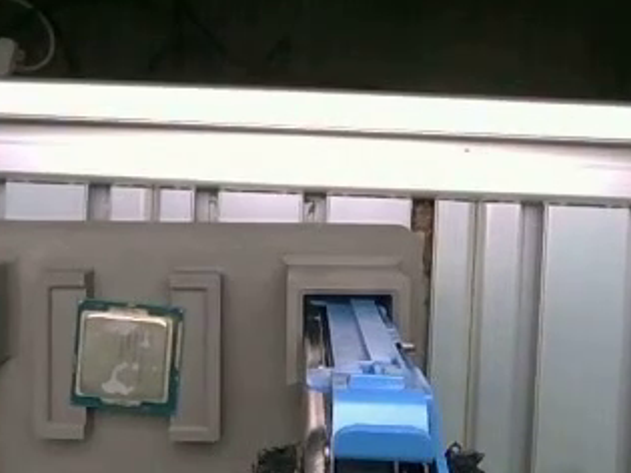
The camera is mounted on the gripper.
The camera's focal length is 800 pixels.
If I'm looking through this camera, how far away is the spot at pixel x=611, y=367, in mm? Roughly is fine. -> About 295 mm.
Distance from camera: which is greater, the spot at pixel x=415, y=393 or the spot at pixel x=71, y=351? -> The spot at pixel x=71, y=351.
does the spot at pixel x=251, y=1 sit closer to the lens than the spot at pixel x=621, y=183 does
Reply YES or NO. -> NO.
Give the depth of the spot at pixel x=89, y=285 relative to the camera. Use mm. Roughly is fine. -> About 277 mm.
